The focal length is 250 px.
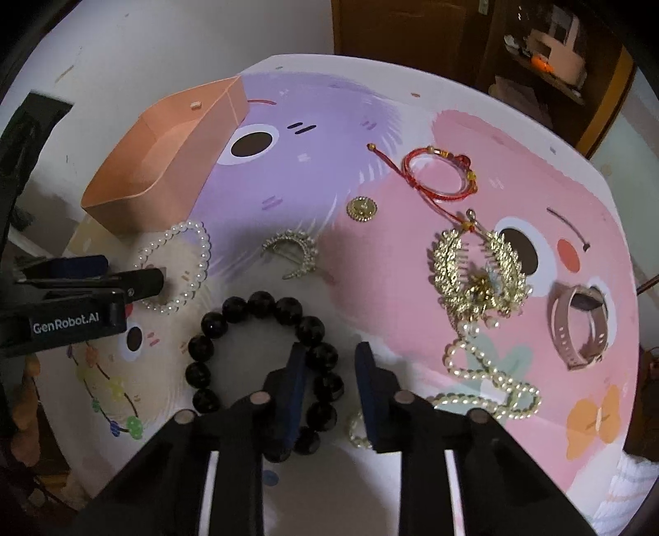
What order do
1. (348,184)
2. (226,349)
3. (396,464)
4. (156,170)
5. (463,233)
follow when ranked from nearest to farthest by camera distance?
(396,464) → (226,349) → (463,233) → (348,184) → (156,170)

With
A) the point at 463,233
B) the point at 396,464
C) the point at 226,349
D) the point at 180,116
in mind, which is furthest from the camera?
the point at 180,116

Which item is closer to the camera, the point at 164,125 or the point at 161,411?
the point at 161,411

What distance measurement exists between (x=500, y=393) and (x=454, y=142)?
0.221 meters

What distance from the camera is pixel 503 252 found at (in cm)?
14.4

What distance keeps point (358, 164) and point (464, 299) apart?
0.128 m

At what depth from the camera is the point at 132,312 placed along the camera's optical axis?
14.4 centimetres

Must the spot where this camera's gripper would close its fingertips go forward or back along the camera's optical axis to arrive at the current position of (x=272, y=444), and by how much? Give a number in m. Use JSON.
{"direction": "back", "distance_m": 0.065}

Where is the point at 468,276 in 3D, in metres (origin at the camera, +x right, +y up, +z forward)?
(0.088, 0.005, 0.142)

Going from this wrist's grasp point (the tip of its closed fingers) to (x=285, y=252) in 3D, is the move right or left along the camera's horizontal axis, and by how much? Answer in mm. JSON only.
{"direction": "left", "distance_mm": 29}

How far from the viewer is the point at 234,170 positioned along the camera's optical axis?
7.46 inches

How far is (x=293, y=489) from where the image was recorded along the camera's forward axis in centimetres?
10.2

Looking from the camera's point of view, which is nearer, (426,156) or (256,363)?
(256,363)

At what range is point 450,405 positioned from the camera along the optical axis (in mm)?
115

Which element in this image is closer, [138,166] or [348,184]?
[348,184]

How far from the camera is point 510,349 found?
12.4cm

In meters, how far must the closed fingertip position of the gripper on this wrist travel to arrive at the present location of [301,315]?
0.026

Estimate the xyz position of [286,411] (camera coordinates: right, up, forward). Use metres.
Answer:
(-0.015, -0.042, 0.076)

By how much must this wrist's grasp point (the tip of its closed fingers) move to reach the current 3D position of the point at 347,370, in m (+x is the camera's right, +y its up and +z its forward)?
(0.008, -0.009, -0.002)

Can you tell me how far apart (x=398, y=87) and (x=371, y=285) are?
28.5 cm

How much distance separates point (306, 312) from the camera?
140 mm

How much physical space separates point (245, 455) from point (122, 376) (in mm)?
148

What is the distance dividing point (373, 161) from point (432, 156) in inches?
2.18

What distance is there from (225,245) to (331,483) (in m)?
0.161

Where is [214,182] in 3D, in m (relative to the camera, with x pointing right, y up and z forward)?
(-0.098, 0.086, 0.186)

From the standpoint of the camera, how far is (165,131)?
0.758 ft

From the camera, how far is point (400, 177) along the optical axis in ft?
0.581
